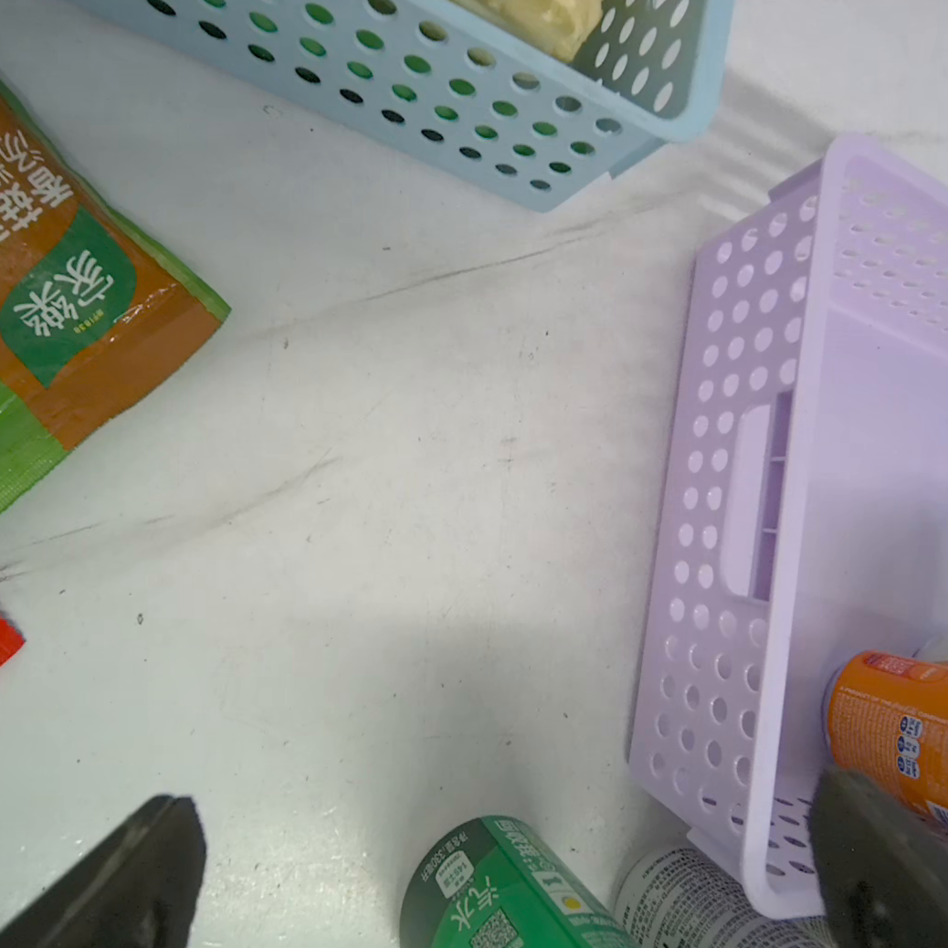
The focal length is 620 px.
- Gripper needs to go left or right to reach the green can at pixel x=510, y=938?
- right
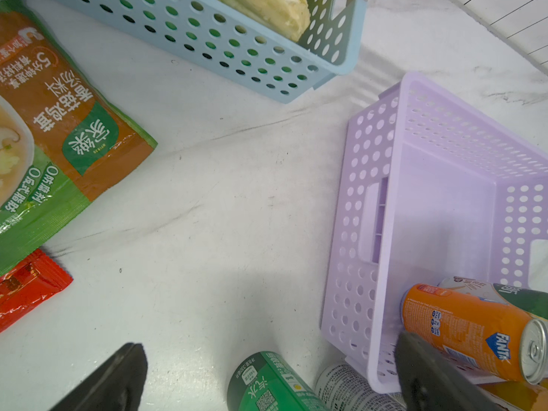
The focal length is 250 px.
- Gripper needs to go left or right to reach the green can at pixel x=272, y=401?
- right
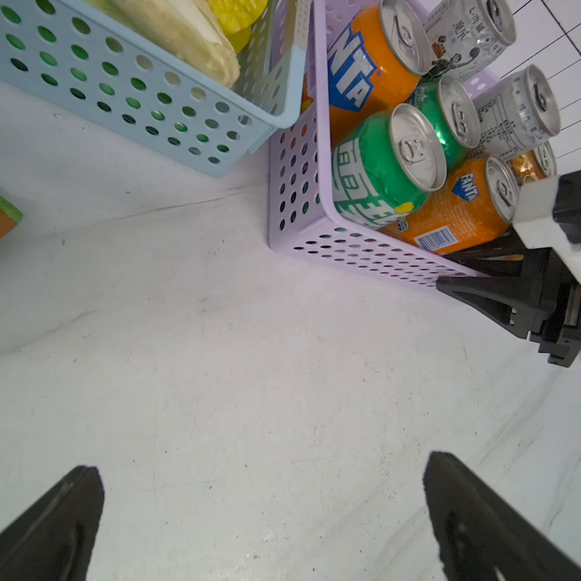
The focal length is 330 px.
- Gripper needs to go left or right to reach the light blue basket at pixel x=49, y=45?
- left
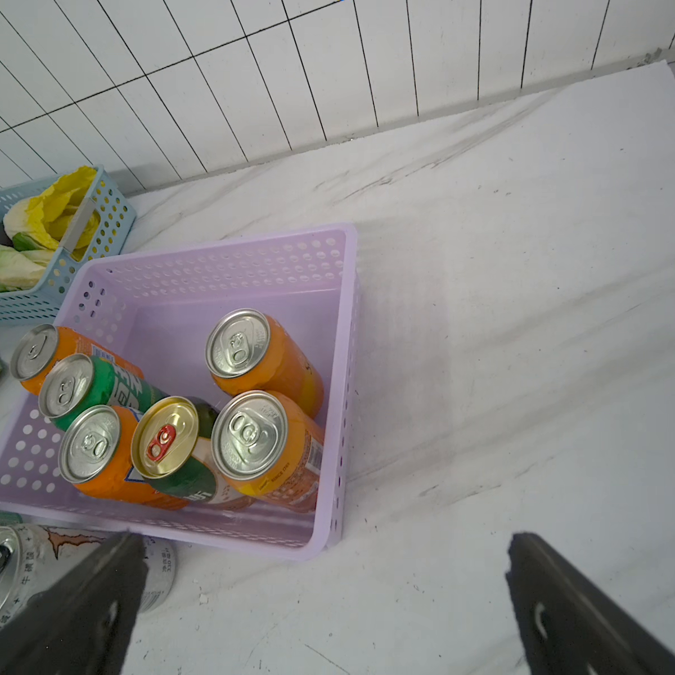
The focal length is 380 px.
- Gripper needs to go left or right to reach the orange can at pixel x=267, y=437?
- left
